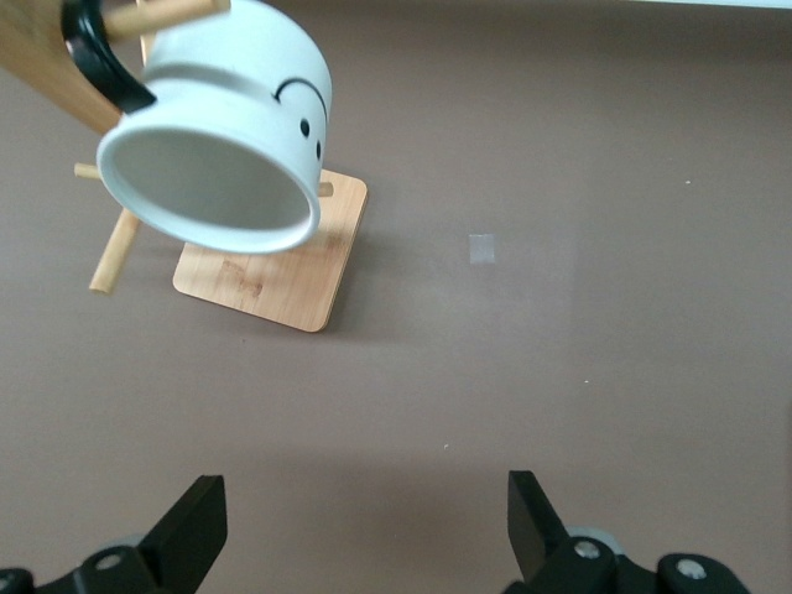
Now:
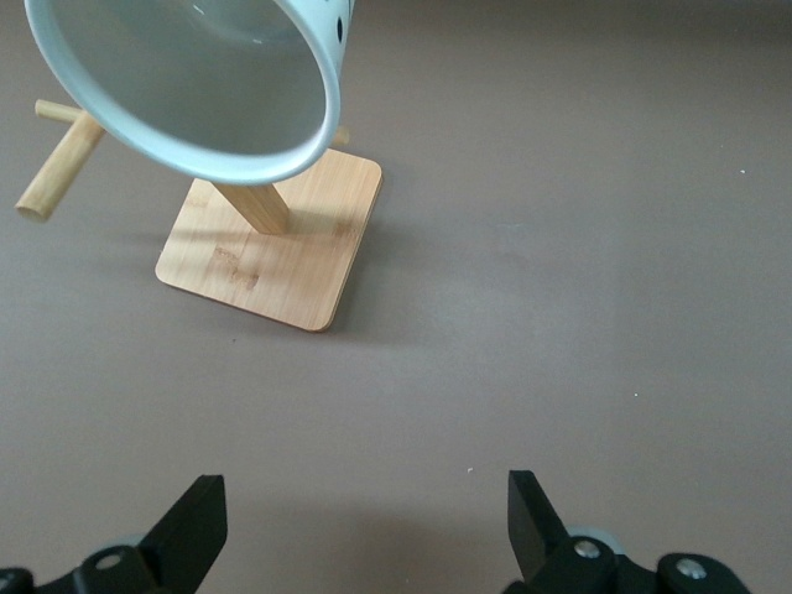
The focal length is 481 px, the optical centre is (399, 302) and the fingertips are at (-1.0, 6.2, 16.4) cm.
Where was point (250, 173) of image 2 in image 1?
[256, 245]
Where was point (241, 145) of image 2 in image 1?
[247, 220]
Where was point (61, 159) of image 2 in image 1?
[116, 247]
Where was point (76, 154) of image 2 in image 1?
[126, 241]
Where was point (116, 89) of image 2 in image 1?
[154, 194]
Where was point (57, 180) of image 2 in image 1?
[116, 265]
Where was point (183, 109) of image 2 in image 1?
[200, 197]
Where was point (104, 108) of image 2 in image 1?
[144, 208]
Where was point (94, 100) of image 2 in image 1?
[136, 204]
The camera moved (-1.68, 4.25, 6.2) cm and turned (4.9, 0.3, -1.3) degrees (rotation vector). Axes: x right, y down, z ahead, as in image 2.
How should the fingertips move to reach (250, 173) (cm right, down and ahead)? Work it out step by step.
In image 1: (256, 245)
Lens distortion: small
With the camera's turn undone = (256, 245) rotated by (-4.9, -0.3, 1.3) degrees = (255, 283)
Disparity in y = 283 - 173 = 110 px
Pixels from centre = 283 - 302 = -19 px
Depth = (focal length * move down - pixels from centre * move ahead) / disparity = (481 * 4.25 - (-19) * 6.2) / 110 = (2044.25 - (-117.8)) / 110 = 2162.05 / 110 = 19.7 cm
Right of the camera = (x - centre x) * depth / focal length = (250 - 399) * 19.7 / 481 = -6.1 cm
Down from the camera = (y - centre y) * depth / focal length = (173 - 302) * 19.7 / 481 = -5.3 cm
From the fingertips = (right, down, depth) - fingertips = (-6.1, -5.3, 19.7) - (-1.0, 6.2, 16.4) = (-5.1, -11.5, 3.3) cm
Would closing now pinch that exact spot? no
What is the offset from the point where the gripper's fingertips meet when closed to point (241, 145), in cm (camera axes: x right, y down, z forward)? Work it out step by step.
In image 1: (247, 220)
Lens distortion: small
With the camera's turn undone = (247, 220) rotated by (-4.9, -0.3, 1.3) degrees = (247, 258)
Disparity in y = 258 - 145 = 113 px
Pixels from centre = 258 - 302 = -44 px
Depth = (focal length * move down - pixels from centre * move ahead) / disparity = (481 * 4.25 - (-44) * 6.2) / 113 = (2044.25 - (-272.8)) / 113 = 2317.05 / 113 = 20.5 cm
Right of the camera = (x - centre x) * depth / focal length = (241 - 399) * 20.5 / 481 = -6.7 cm
Down from the camera = (y - centre y) * depth / focal length = (145 - 302) * 20.5 / 481 = -6.7 cm
From the fingertips = (right, down, depth) - fingertips = (-6.7, -6.7, 20.5) - (-1.0, 6.2, 16.4) = (-5.7, -12.9, 4.1) cm
Would closing now pinch that exact spot? no
